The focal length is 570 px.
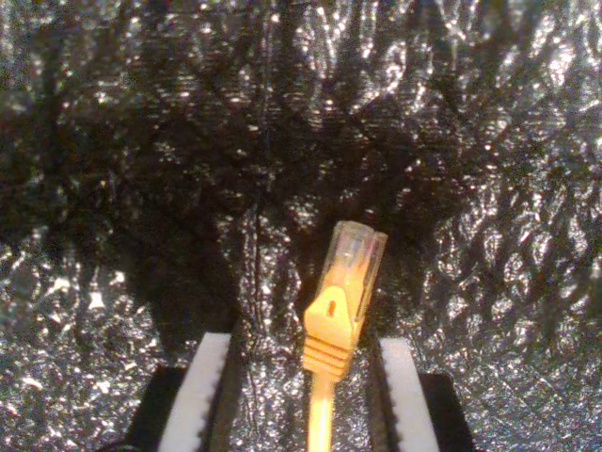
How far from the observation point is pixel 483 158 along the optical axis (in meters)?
0.13

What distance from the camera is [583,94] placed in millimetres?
127

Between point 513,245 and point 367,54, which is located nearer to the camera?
point 367,54

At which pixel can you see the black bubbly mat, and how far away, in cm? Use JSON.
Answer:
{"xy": [122, 188], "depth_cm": 12.1}

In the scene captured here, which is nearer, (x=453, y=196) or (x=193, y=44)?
(x=193, y=44)

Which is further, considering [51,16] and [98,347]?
[98,347]

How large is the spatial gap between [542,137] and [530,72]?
1.6 centimetres

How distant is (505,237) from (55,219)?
0.10 metres

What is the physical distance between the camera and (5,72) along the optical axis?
0.11m

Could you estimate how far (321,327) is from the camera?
0.427 ft

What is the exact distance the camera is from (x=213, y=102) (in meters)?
0.12

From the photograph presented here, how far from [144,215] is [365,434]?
0.09 meters

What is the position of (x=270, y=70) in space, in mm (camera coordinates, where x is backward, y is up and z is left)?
(-114, 31, 7)

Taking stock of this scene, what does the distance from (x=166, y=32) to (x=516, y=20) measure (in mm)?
69

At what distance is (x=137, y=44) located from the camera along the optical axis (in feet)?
0.36

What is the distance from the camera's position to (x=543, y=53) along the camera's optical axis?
12.1 cm

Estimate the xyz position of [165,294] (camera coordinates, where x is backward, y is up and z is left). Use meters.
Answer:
(-0.134, -0.016, 0.033)

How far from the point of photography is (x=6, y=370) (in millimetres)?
135
